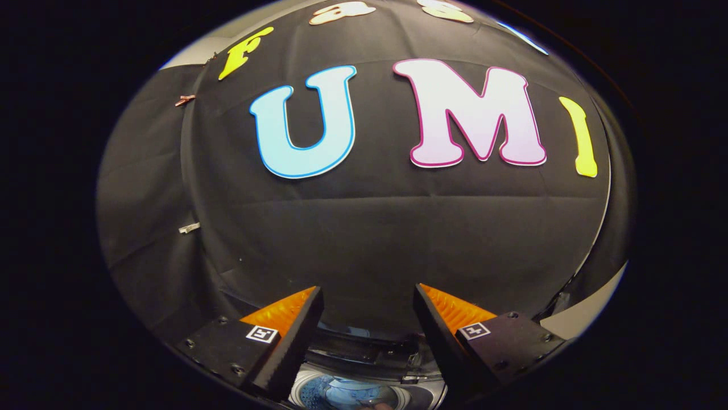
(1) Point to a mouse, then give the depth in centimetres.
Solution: I can't find the mouse in this picture.
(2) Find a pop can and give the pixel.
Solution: I can't spot any pop can.
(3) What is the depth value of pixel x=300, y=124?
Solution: About 38.2 centimetres.
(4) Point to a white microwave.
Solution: I don't see a white microwave.
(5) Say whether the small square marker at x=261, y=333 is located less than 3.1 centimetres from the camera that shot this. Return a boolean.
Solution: False
